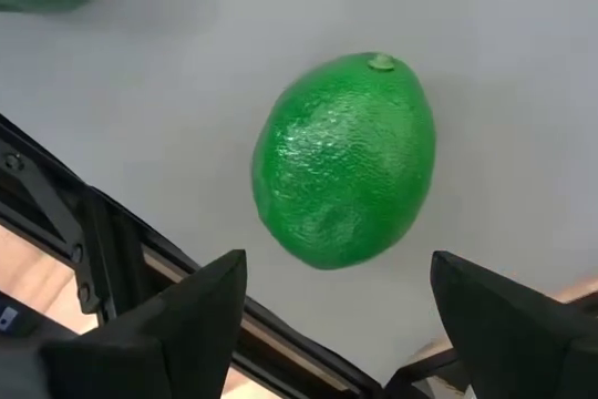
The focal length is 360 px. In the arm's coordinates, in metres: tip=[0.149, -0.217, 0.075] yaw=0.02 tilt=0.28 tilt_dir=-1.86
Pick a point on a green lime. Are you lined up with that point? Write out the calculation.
Green lime: pixel (343, 160)
Going straight down, the gripper lands at: (341, 237)
Error right in the image ≈ 0.000 m
Error up in the image ≈ 0.027 m
Image right, in the arm's axes = (cos(yaw), sin(yaw)) = (cos(0.02), sin(0.02)) = (1.000, 0.020)
Image up, in the arm's axes = (-sin(yaw), cos(yaw)) = (-0.020, 1.000)
Move = error right × image right + error up × image up = 0.000 × (1.000, 0.020) + 0.027 × (-0.020, 1.000) = (-0.001, 0.027) m
Target = tip + move = (0.149, -0.217) + (-0.001, 0.027) = (0.148, -0.190) m
Length of the move = √((-0.001)² + 0.027²) = 0.027 m
Lined up (within 0.02 m)? 0.027 ≥ 0.02, so no
